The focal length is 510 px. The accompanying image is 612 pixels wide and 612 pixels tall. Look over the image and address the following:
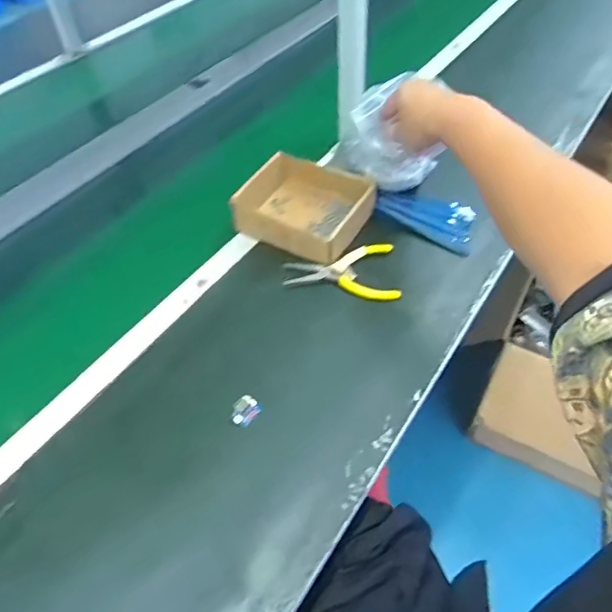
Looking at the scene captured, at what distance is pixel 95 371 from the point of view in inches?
25.00

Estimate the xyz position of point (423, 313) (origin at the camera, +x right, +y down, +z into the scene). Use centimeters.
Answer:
(15.1, 0.9, 65.5)

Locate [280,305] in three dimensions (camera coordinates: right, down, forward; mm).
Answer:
(-33, -1, 646)

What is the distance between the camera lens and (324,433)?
0.548 metres

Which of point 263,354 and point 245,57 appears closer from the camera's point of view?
point 263,354

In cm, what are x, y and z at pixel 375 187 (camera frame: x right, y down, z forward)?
(9.9, -16.9, 72.3)

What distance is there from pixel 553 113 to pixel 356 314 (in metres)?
0.920

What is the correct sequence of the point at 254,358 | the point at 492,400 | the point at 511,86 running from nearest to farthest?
the point at 254,358 < the point at 492,400 < the point at 511,86

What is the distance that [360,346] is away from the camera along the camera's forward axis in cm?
61.4

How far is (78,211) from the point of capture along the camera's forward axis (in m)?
0.791

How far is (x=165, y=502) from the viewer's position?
486 mm

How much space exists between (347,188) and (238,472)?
0.441m

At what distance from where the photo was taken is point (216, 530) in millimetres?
484

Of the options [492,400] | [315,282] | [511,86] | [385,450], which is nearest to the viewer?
[385,450]

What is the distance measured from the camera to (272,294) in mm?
656

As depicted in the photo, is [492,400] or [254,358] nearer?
[254,358]

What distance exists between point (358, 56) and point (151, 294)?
48.9cm

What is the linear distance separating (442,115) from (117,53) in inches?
72.02

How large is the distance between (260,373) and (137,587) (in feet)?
0.765

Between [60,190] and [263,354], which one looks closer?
[263,354]

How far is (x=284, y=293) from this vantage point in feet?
2.177

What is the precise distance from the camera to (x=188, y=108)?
1.085 m

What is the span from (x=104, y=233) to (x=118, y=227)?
0.075 ft
